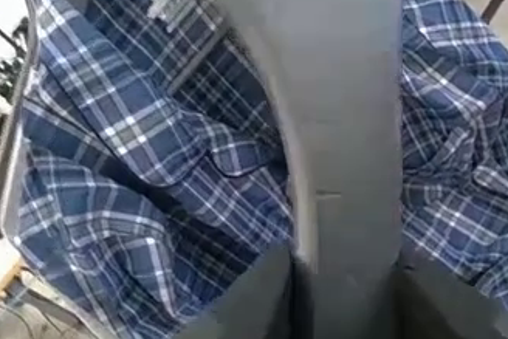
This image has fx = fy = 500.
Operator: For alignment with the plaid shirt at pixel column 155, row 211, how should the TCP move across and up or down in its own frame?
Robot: left: 12 cm, down: 10 cm
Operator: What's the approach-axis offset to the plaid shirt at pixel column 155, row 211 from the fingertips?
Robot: 27 cm
